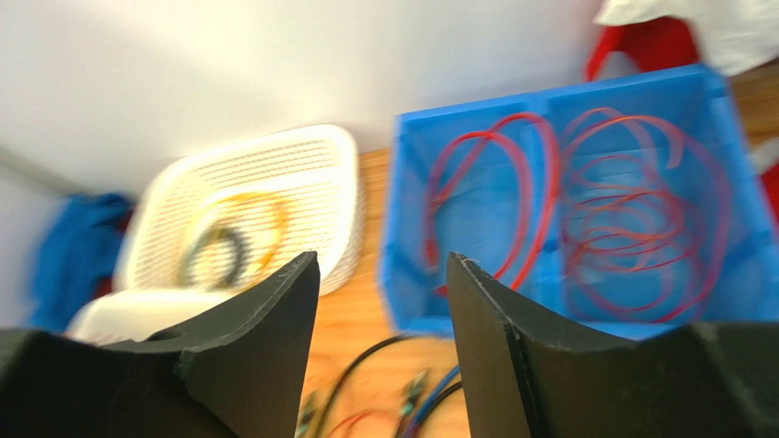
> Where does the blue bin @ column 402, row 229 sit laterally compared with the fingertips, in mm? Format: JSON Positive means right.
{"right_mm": 19}
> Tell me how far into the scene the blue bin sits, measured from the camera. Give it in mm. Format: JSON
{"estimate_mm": 415}
